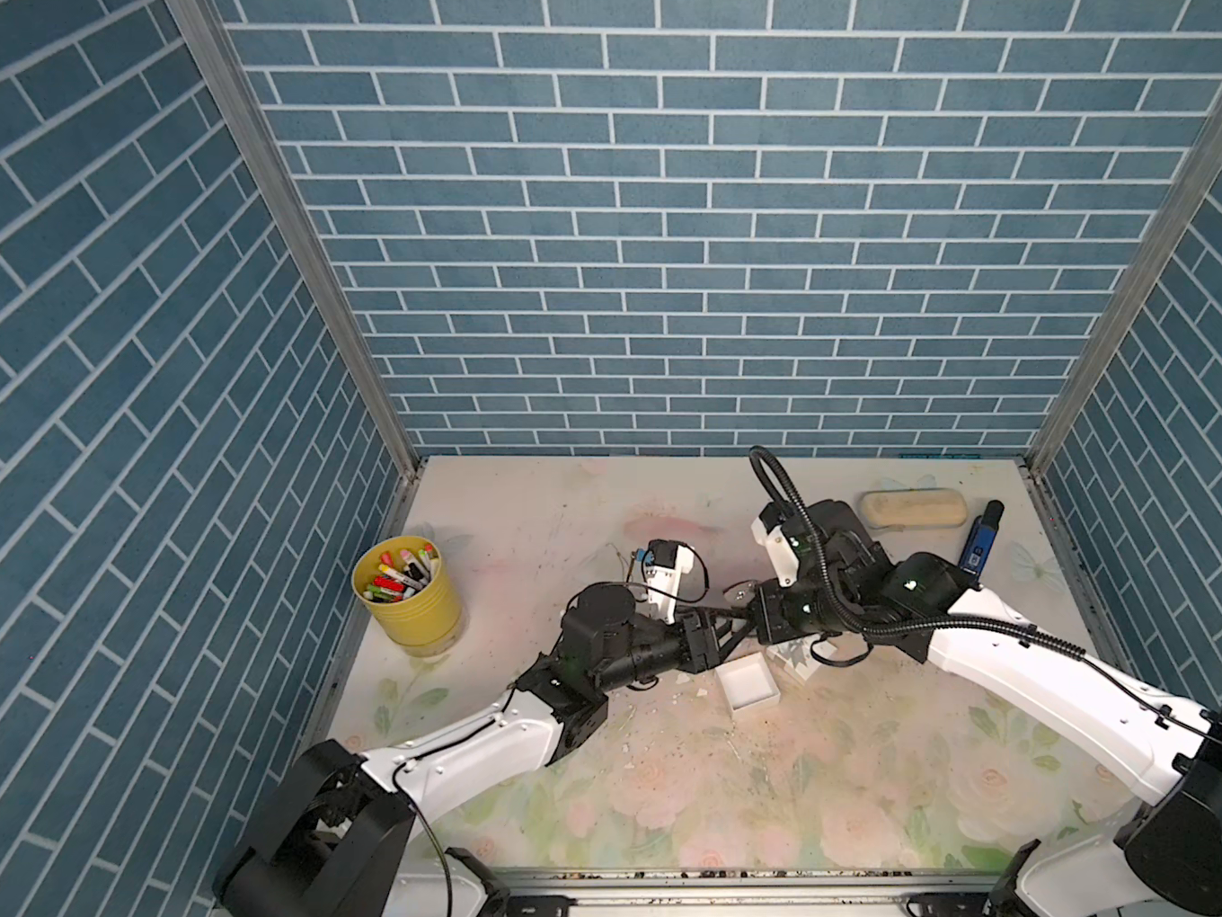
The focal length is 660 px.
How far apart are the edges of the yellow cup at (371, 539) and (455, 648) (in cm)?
19.3
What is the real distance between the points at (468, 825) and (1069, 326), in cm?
115.0
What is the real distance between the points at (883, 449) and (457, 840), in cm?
95.5
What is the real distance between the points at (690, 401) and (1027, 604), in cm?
64.7
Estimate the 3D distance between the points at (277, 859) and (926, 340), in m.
1.050
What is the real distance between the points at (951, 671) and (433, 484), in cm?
98.2
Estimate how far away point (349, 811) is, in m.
0.470
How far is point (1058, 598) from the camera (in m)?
1.066
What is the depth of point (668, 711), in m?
0.925
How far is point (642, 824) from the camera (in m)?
0.832
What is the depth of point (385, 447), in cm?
120.2
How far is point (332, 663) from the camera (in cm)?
102.0
